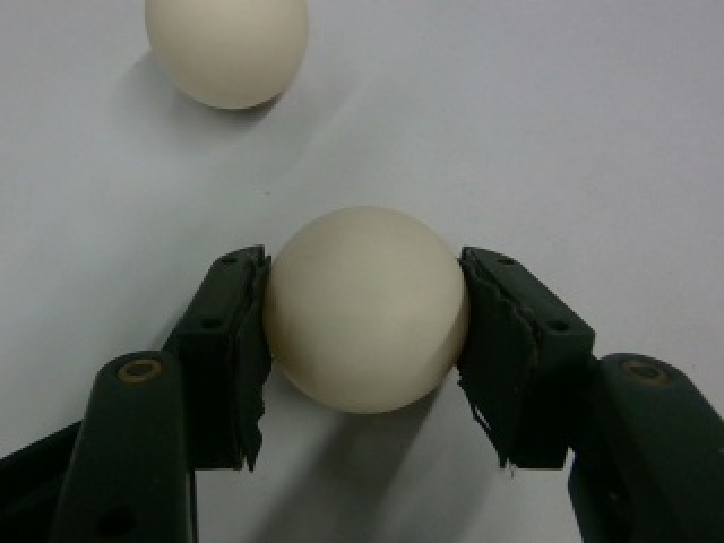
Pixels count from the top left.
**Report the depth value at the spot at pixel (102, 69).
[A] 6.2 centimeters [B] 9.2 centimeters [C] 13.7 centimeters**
[C]

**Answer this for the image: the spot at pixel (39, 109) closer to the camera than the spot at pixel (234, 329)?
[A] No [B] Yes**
[A]

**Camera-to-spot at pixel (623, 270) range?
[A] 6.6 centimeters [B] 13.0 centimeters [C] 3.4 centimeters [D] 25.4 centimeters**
[B]

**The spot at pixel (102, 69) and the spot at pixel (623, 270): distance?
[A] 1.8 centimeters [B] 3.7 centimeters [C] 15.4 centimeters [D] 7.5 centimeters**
[C]

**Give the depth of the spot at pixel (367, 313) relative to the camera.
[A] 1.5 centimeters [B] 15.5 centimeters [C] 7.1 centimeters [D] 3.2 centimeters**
[C]

